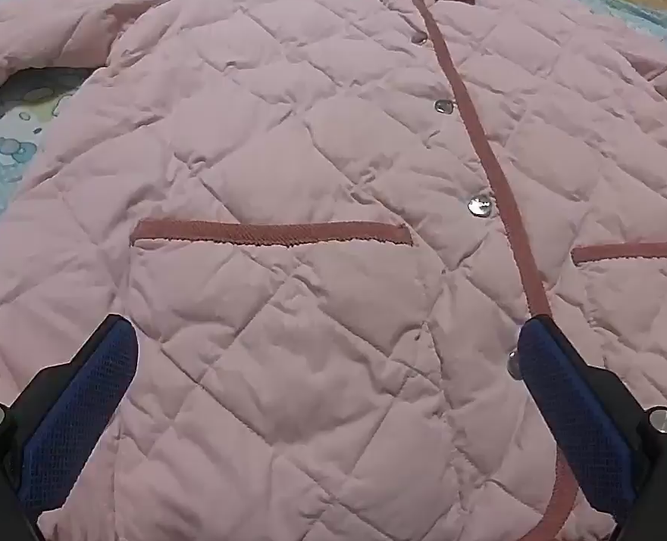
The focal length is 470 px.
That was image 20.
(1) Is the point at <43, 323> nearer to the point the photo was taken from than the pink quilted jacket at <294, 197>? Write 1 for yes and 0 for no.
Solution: 1
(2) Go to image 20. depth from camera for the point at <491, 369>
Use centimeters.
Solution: 20.9 centimeters.
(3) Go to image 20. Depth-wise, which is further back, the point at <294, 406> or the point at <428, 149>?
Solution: The point at <428, 149>.
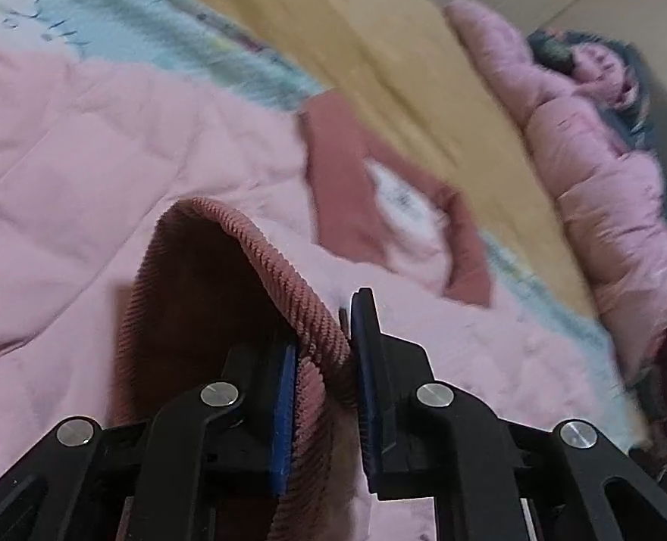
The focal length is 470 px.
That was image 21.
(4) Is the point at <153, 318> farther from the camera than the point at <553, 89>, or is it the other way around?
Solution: The point at <553, 89>.
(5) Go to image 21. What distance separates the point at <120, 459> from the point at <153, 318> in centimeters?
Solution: 7.5 centimeters.
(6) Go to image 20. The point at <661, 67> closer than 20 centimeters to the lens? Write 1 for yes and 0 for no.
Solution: 0
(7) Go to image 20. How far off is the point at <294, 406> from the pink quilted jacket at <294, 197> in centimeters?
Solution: 11.0 centimeters.
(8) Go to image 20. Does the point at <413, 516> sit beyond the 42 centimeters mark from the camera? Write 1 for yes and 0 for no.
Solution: 0
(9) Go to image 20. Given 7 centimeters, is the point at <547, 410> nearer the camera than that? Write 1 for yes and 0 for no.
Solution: 0
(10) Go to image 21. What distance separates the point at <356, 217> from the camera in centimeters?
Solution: 28.9 centimeters.
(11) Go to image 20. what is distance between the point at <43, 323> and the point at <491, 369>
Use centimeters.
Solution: 21.2 centimeters.
